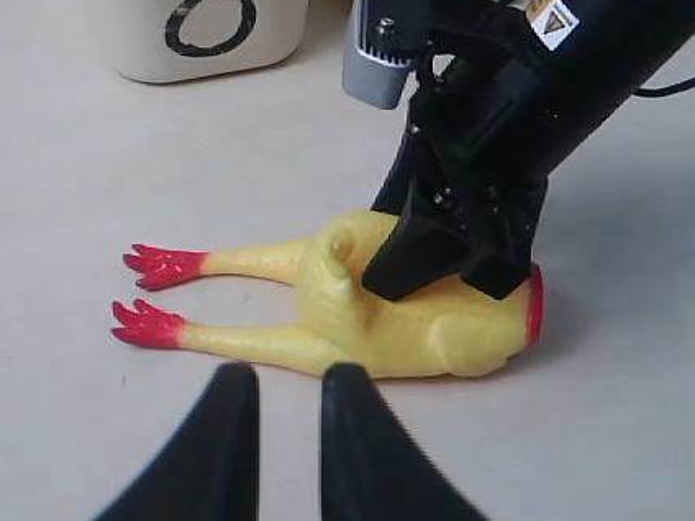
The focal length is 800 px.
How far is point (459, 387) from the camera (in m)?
0.428
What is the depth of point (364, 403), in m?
0.102
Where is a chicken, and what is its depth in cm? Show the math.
Position in the image: (448, 330)
Endpoints: (323, 373), (331, 221)
Span in the image = sqrt((331 - 323)^2 + (373 - 221)^2) = 152 px
Actual span: about 8.0 cm
Depth = focal length * actual span / span in the image = 800 * 8.0 / 152 = 42.1 cm
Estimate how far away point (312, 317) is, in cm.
40.7
